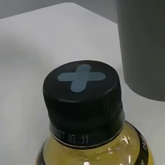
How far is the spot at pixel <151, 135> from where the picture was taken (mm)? 328
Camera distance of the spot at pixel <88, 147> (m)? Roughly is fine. 0.09
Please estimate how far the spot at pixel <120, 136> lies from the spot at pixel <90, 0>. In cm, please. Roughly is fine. 191
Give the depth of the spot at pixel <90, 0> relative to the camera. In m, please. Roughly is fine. 1.90
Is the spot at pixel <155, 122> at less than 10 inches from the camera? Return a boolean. False
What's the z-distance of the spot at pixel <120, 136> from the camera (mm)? 100
